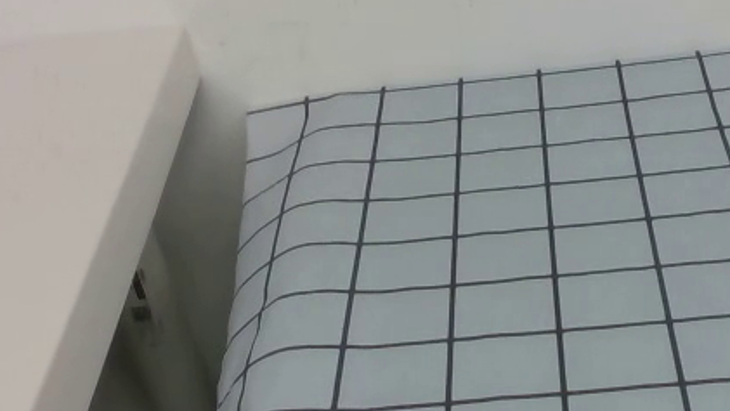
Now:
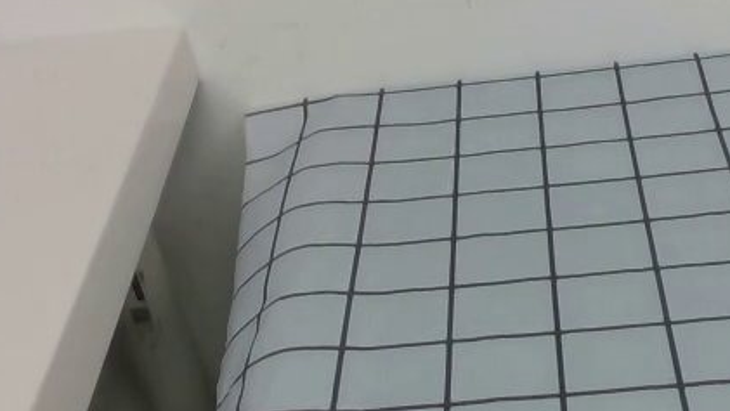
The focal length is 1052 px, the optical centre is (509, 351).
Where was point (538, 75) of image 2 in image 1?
[539, 73]
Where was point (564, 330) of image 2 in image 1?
[565, 328]
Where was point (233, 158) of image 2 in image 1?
[234, 157]
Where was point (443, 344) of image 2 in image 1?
[444, 342]
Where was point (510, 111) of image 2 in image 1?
[511, 109]
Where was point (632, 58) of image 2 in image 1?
[633, 55]
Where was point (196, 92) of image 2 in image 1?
[197, 91]
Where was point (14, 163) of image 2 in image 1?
[15, 162]
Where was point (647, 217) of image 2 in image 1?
[649, 215]
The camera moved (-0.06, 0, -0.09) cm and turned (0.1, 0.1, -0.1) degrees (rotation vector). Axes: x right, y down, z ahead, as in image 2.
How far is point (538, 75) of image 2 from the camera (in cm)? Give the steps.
Same point in image 1: (539, 73)
Lens distortion: small
Without the rotation = (539, 73) rotated by (-0.1, -0.1, 0.1) degrees = (538, 75)
Disparity in x = 538 − 538 = 0 px, too small to triangulate
Depth ≈ 74.6 cm
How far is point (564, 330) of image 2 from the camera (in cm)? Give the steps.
Same point in image 1: (565, 328)
Lens distortion: small
Without the rotation = (565, 328) rotated by (-0.1, -0.1, 0.1) degrees = (563, 330)
Disparity in x = 563 − 564 = -1 px, too small to triangulate
Depth ≈ 52.9 cm
